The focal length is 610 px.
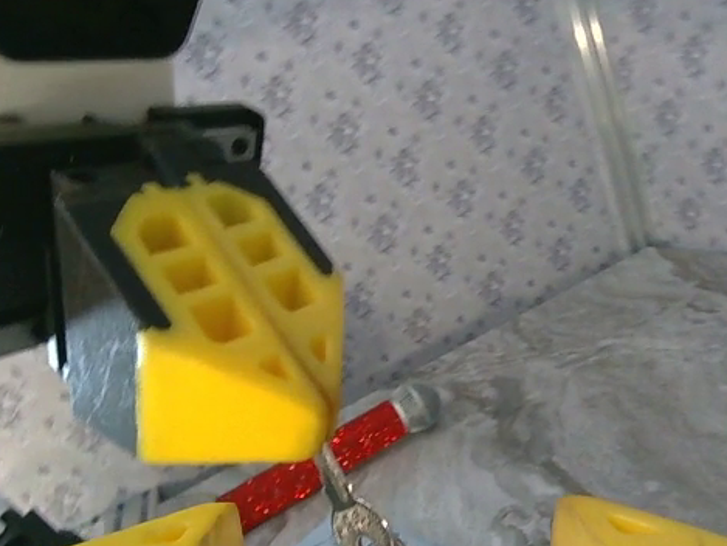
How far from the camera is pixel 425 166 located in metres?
0.749

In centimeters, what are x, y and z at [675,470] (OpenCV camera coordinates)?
(21.8, 13.8, 40.6)

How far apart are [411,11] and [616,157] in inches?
13.10

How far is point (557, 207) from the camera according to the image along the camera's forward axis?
0.808 metres

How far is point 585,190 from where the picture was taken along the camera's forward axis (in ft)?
2.676

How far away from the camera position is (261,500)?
21.36 inches

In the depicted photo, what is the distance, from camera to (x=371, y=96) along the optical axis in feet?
2.357

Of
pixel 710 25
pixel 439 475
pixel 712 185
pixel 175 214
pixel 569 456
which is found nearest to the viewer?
pixel 175 214

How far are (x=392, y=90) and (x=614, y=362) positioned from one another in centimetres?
39.7

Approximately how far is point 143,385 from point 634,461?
42.1 cm

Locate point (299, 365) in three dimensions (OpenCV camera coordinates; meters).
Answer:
(-0.011, 0.017, 0.109)

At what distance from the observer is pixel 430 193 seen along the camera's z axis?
755mm

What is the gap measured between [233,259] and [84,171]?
4.0 centimetres

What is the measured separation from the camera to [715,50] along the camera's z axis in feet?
2.062

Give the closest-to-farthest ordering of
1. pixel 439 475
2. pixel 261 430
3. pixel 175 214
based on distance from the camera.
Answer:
pixel 261 430 → pixel 175 214 → pixel 439 475

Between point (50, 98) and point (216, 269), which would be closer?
point (216, 269)

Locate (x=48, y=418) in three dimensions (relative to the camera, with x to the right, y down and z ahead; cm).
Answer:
(-33.2, 15.4, 64.6)

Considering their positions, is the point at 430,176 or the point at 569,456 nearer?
the point at 569,456

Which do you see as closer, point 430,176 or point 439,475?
point 439,475

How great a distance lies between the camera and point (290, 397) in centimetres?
10.4

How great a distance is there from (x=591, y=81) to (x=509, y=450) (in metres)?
0.519

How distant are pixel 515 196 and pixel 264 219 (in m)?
0.697

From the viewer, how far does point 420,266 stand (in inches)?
30.01
